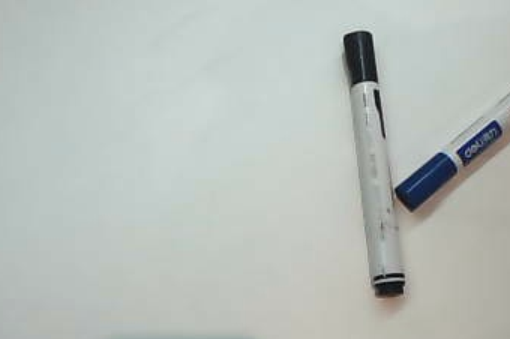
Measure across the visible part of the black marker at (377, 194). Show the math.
True size ≈ 14.3 cm
Endpoints: (358, 32), (389, 296)
Size in the image = √((389 - 358)² + (296 - 32)²) = 266 px
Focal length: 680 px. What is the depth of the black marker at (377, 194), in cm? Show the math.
Distance = focal length · true size / size in the image = 680 · 14.3 / 266 = 36.6 cm
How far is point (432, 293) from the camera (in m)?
0.341
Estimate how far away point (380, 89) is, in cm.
37.9
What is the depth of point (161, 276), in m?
0.342
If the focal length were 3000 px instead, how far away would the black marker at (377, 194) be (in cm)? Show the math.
Distance = focal length · true size / size in the image = 3000 · 14.3 / 266 = 161.3 cm
